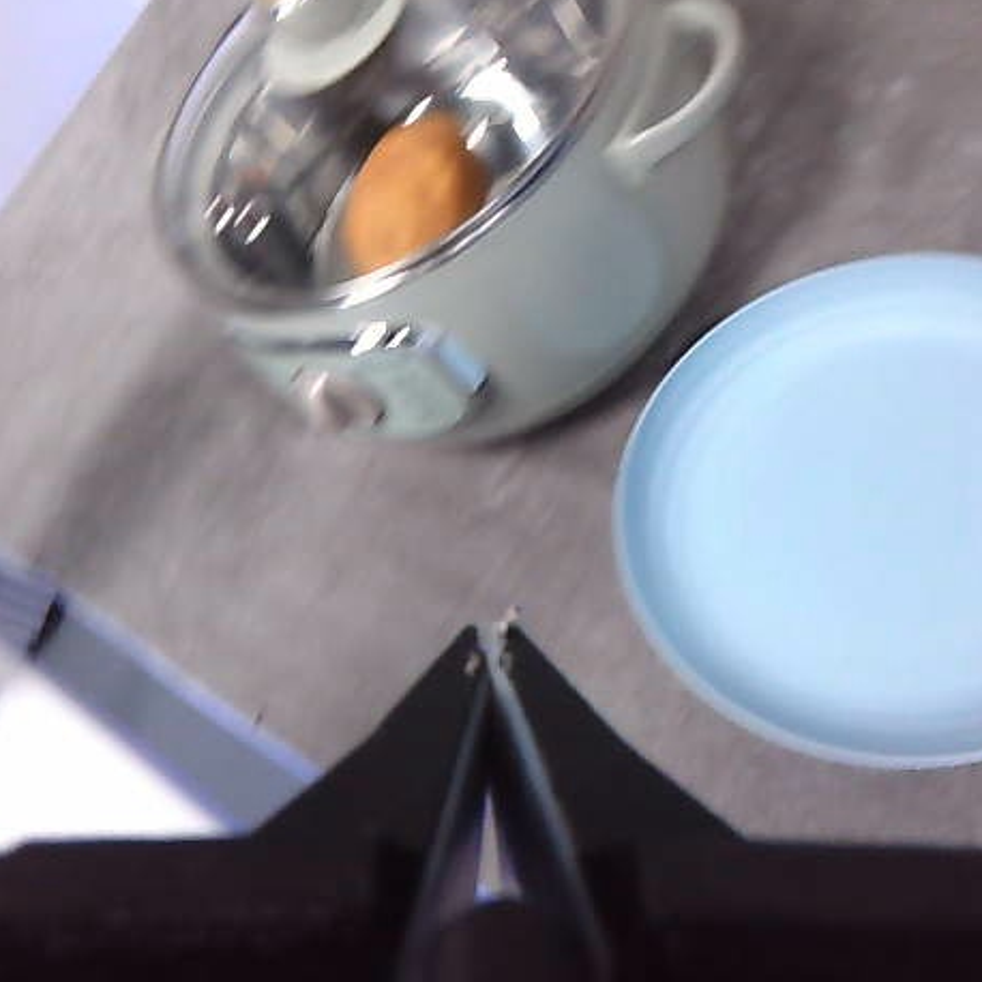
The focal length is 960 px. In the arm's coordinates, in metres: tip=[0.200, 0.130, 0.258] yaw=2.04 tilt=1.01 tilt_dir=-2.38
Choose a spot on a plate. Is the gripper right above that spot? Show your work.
Plate: at (903, 511)
Where the gripper would land: (794, 914)
Gap right in the image: about 0.063 m
Gap up in the image: about 0.134 m
Image right, in the arm's axes = (cos(yaw), sin(yaw)) = (cos(2.04), sin(2.04)) = (-0.452, 0.892)
Image up, in the arm's axes = (-sin(yaw), cos(yaw)) = (-0.892, -0.452)
Move = gap right * image right + gap up * image up = 0.063 * (-0.452, 0.892) + 0.134 * (-0.892, -0.452) = (-0.148, -0.004) m
Target = tip + move = (0.200, 0.130) + (-0.148, -0.004) = (0.052, 0.126) m
Length of the move = sqrt((-0.148)^2 + (-0.004)^2) = 0.148 m
Lined up (within 0.02 m)? 0.148 >= 0.02, so no
